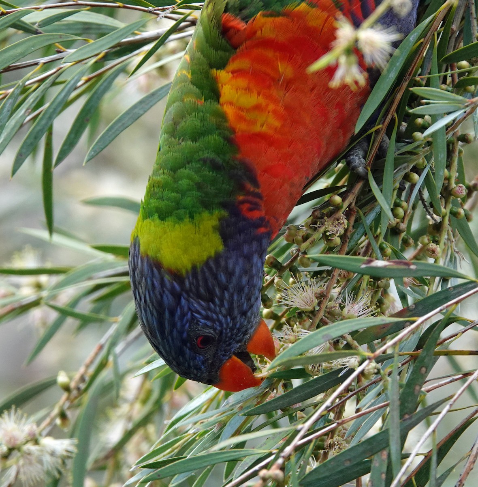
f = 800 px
### What's the biggest dimension of the narrow green leaf at [385, 267]? A rough figure will do.
That's around 44 mm.

